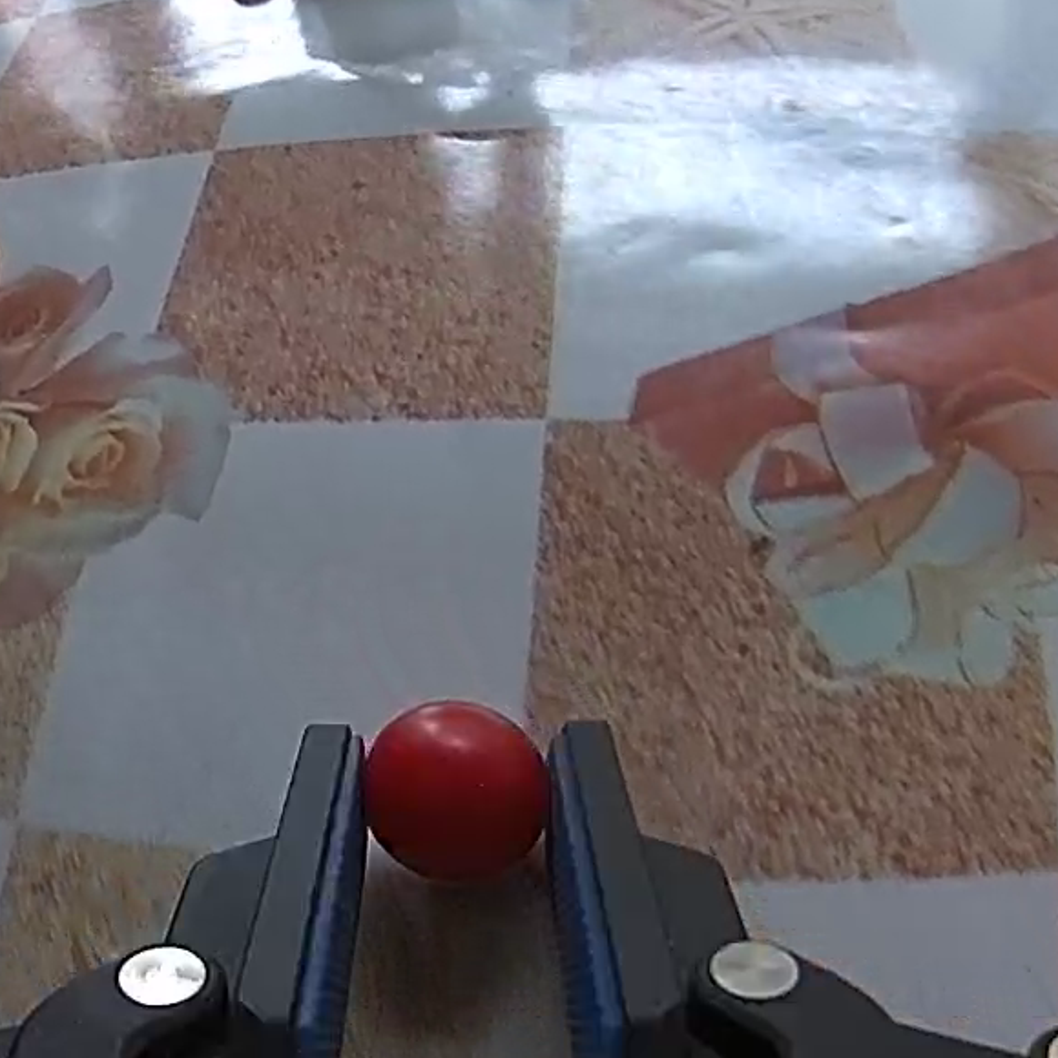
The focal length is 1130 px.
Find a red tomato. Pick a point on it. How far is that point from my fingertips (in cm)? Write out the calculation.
Where the fingertips would meet: at (459, 792), depth ~ 12.9 cm
Red tomato: at (455, 792), depth ~ 11.1 cm
Forward = object depth - fingertip depth = 11.1 - 12.9 = -1.8 cm
Right of the fingertips ~ -0.1 cm
Down from the fingertips ~ -0.5 cm
Distance = sqrt(forward**2 + right**2 + down**2) = sqrt((-1.8)**2 + (-0.1)**2 + (-0.5)**2) = 1.9 cm
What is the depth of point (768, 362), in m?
0.158
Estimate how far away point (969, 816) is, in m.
0.119
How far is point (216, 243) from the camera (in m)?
0.191
